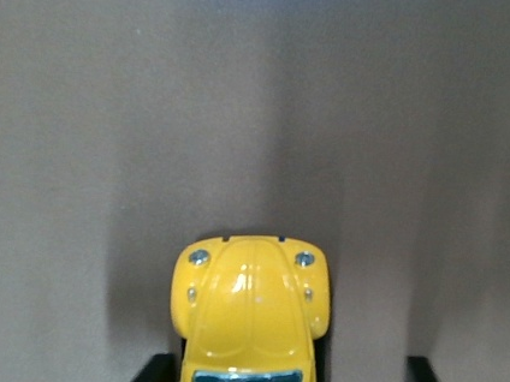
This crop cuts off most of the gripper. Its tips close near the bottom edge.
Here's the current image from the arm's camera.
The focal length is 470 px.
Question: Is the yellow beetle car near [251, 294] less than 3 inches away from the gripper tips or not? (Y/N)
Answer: Y

